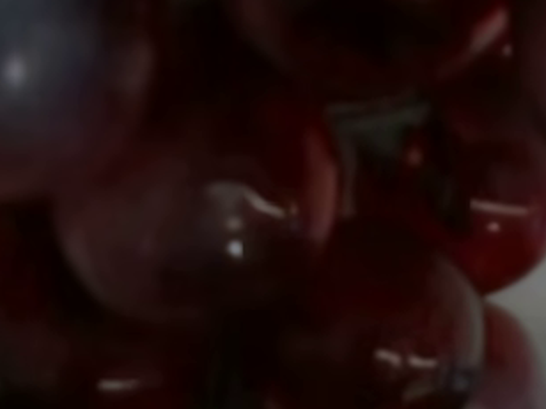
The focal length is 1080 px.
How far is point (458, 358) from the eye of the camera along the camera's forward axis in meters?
0.075

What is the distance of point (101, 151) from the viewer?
6.3 cm

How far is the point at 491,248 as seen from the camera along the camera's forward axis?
3.20 inches

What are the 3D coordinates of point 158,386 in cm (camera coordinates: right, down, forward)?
(-0.8, 1.3, 7.6)

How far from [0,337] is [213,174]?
0.023 m

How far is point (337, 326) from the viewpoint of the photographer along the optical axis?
0.073 meters

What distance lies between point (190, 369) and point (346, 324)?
0.013 metres

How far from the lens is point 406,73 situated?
6.6cm

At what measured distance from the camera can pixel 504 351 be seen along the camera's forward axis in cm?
8.9

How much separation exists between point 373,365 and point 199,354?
0.013 metres

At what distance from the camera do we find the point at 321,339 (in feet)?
0.241

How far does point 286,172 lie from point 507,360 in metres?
0.034

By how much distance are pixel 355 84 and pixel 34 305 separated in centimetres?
2.7

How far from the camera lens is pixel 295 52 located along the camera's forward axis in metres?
0.065

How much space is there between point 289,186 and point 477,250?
0.074ft

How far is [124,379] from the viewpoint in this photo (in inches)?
2.94

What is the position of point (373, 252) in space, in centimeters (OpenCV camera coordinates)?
(0.7, 0.3, 7.6)

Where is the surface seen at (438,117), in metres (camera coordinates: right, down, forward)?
(0.012, -0.006, 0.079)
